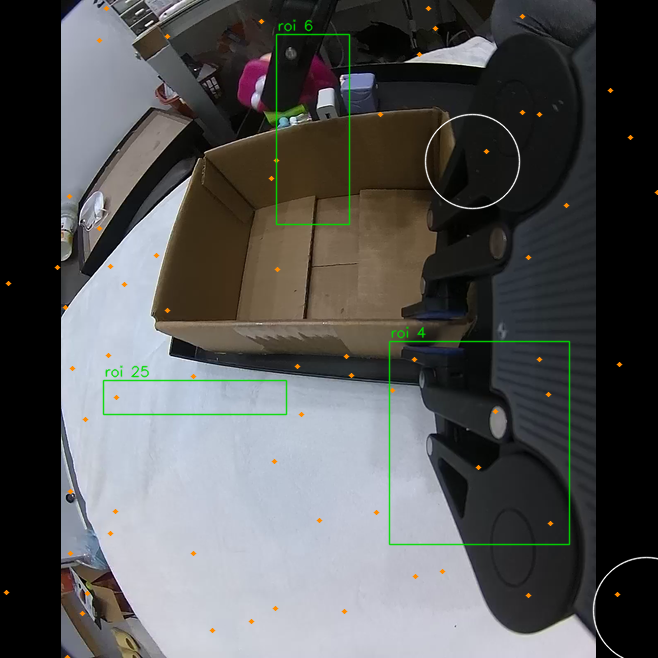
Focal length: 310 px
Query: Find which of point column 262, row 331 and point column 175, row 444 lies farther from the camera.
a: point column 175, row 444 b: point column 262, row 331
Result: a: point column 175, row 444
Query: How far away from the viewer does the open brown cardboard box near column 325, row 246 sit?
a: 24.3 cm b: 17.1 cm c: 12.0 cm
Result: a: 24.3 cm
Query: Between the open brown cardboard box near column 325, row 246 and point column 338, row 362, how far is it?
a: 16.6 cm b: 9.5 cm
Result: b: 9.5 cm
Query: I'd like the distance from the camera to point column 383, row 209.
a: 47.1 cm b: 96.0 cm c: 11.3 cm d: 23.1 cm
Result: d: 23.1 cm
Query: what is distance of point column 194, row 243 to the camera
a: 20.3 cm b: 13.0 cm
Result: a: 20.3 cm
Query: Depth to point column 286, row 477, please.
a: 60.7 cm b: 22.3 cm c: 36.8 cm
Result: b: 22.3 cm
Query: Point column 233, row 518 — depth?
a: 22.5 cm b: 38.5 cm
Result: a: 22.5 cm
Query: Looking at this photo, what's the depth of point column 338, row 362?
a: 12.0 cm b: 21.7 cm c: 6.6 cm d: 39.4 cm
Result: b: 21.7 cm
